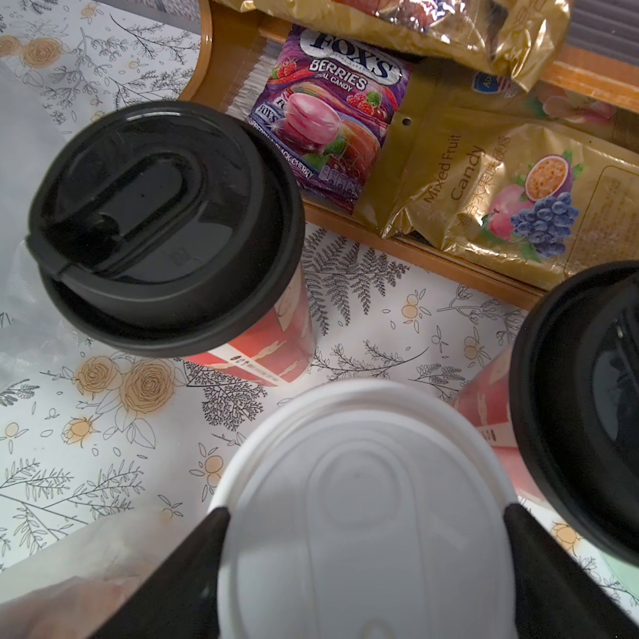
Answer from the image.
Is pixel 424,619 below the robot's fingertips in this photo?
Yes.
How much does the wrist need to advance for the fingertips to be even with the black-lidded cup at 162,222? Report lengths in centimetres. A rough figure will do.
5 cm.
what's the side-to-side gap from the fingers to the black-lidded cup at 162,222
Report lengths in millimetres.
Left 62 mm.
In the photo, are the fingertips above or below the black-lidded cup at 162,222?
Below.
